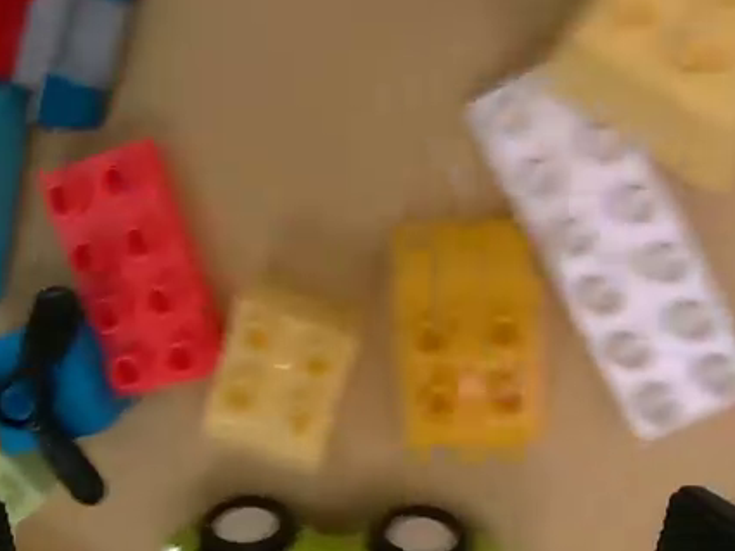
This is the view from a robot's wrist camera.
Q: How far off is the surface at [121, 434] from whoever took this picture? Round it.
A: approximately 8 inches
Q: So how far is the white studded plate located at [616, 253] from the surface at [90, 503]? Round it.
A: approximately 6 inches
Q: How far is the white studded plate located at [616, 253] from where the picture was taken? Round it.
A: approximately 6 inches
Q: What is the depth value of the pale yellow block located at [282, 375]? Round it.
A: approximately 7 inches
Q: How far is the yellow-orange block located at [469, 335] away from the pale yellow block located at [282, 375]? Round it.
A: approximately 2 inches
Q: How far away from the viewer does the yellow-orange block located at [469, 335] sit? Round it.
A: approximately 6 inches
